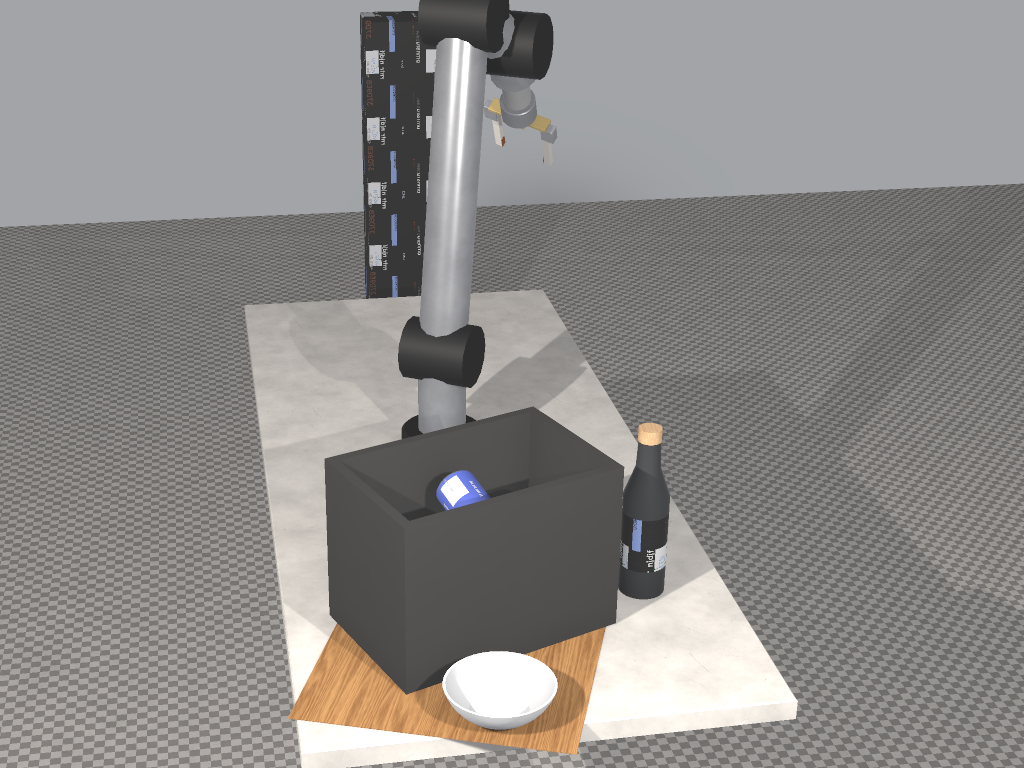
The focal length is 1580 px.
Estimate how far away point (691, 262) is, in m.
5.963
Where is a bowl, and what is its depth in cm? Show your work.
Location: (499, 689)
Endpoints: (444, 690), (556, 690)
Size in the image = 556 − 444 = 112 px
Real size ≈ 12.8 cm
Depth = focal length × real size ÷ size in the image = 1580 × 12.8 ÷ 112 = 180.6 cm
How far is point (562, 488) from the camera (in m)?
1.849
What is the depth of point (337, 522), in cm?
190.2
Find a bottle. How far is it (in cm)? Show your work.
Location: (645, 520)
Endpoints: (622, 509), (668, 512)
Size in the image = √((668 − 622)² + (512 − 509)²) = 46 px
Real size ≈ 5.8 cm
Depth = focal length × real size ÷ size in the image = 1580 × 5.8 ÷ 46 = 199.2 cm
